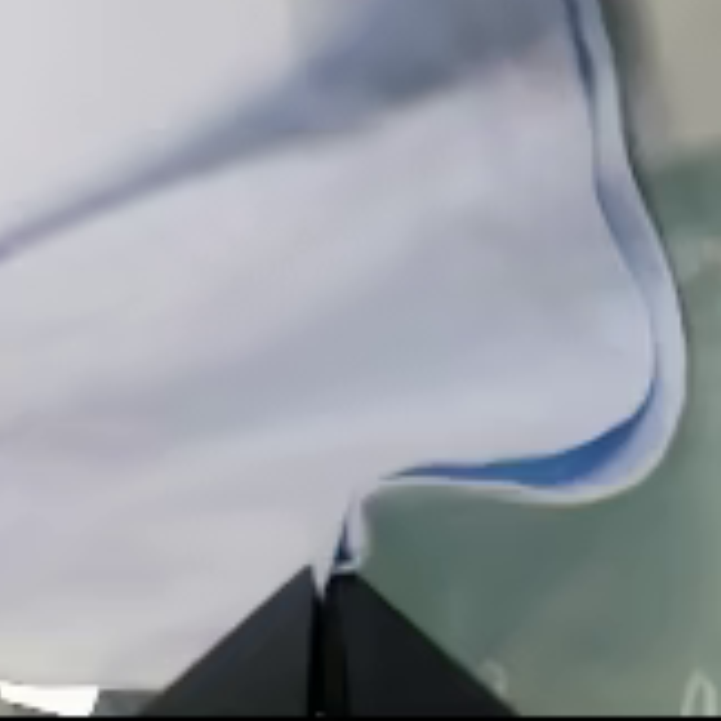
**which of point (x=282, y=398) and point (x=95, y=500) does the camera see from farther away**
point (x=95, y=500)

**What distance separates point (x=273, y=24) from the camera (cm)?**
27.2cm

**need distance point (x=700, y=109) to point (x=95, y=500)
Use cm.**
24.5cm

